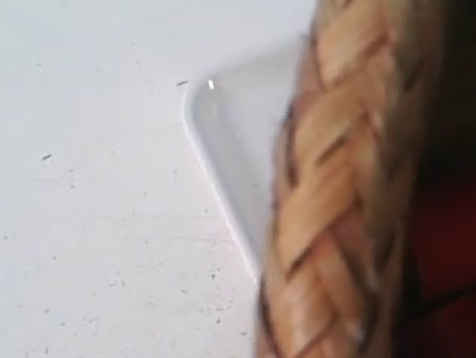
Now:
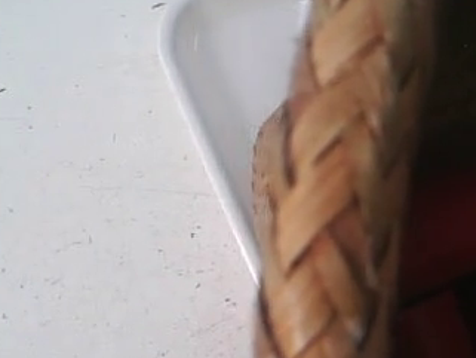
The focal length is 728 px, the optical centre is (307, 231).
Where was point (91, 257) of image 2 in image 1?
[123, 298]
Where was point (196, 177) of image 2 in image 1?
[216, 227]
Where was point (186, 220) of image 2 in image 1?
[207, 264]
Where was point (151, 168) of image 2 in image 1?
[177, 220]
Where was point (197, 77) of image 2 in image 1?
[216, 142]
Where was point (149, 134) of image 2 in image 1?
[174, 191]
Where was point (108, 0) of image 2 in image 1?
[140, 80]
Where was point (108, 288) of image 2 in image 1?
[139, 325]
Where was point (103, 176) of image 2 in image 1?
[134, 227]
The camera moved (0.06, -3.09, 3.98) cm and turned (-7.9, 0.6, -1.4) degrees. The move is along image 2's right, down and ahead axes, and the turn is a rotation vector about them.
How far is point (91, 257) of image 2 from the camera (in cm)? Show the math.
Same point in image 1: (123, 298)
Lens distortion: small
Corrected for the turn = (123, 298) rotated by (7.9, -0.6, 1.4) degrees = (115, 193)
Parallax in y = 193 - 257 = -64 px
Pixels from centre = 193 - 231 = -38 px
Depth = (focal length * move down - pixels from centre * move ahead) / parallax = (728 * (-3.09) - (-38) * 3.98) / (-64) = (-2249.52 - (-151.24)) / (-64) = -2098.28 / (-64) = 32.8 cm
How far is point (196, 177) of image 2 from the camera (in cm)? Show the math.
Same point in image 1: (216, 227)
Lens distortion: small
Corrected for the turn = (216, 227) rotated by (7.9, -0.6, 1.4) degrees = (209, 123)
Parallax in y = 123 - 177 = -54 px
Pixels from centre = 123 - 231 = -108 px
Depth = (focal length * move down - pixels from centre * move ahead) / parallax = (728 * (-3.09) - (-108) * 3.98) / (-54) = (-2249.52 - (-429.84)) / (-54) = -1819.68 / (-54) = 33.7 cm
